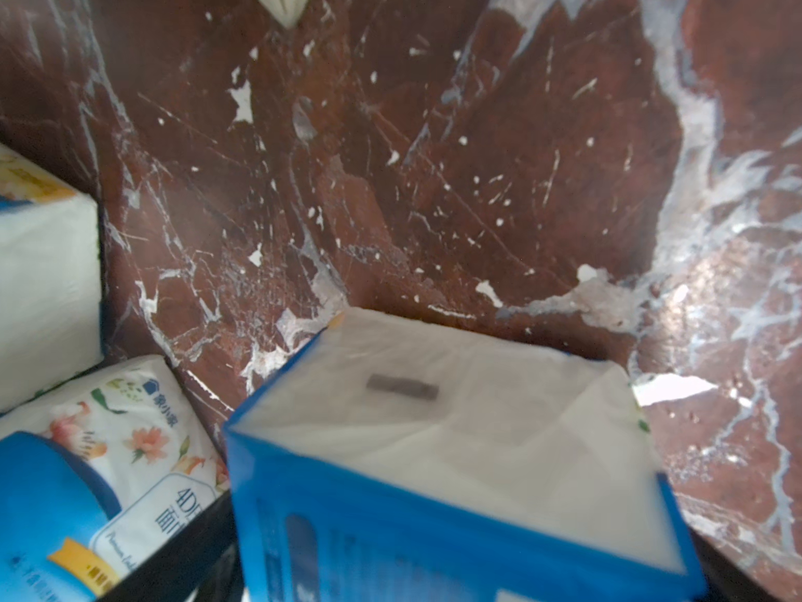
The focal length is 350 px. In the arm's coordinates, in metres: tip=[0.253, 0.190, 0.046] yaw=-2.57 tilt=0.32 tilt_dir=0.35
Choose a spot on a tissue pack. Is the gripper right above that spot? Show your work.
Tissue pack: pixel (24, 276)
Going straight down, the gripper lands at: (469, 398)
Gap right in the image ≈ -0.164 m
Gap up in the image ≈ 0.039 m
Image right, in the arm's axes = (cos(yaw), sin(yaw)) = (cos(-2.57), sin(-2.57)) = (-0.841, -0.541)
Image up, in the arm's axes = (-sin(yaw), cos(yaw)) = (0.541, -0.841)
Move = gap right × image right + gap up × image up = -0.164 × (-0.841, -0.541) + 0.039 × (0.541, -0.841) = (0.159, 0.056) m
Goal = tip + move = (0.253, 0.190) + (0.159, 0.056) = (0.412, 0.246) m
Length of the move = √(0.159² + 0.056²) = 0.169 m
Lined up (within 0.02 m)? 0.169 ≥ 0.02, so no
